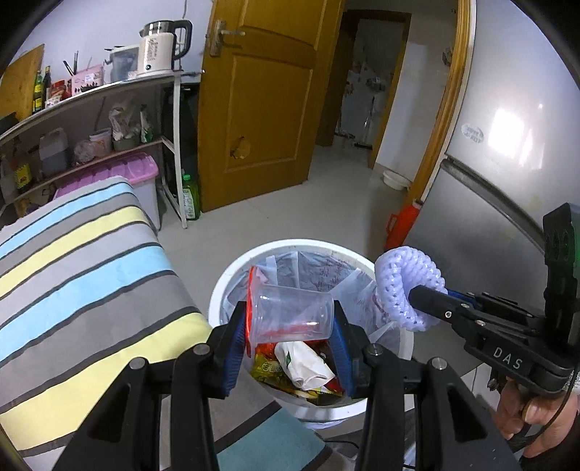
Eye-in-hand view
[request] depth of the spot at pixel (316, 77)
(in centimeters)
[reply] Roughly 103.1 cm.
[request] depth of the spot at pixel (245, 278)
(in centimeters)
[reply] Roughly 29.3 cm.
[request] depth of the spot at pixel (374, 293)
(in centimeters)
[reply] Roughly 30.1 cm.
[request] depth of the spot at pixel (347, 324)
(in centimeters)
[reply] Roughly 9.5 cm.
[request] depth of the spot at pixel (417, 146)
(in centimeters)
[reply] Roughly 179.8 cm.
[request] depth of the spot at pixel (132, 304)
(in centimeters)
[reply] Roughly 15.7 cm.
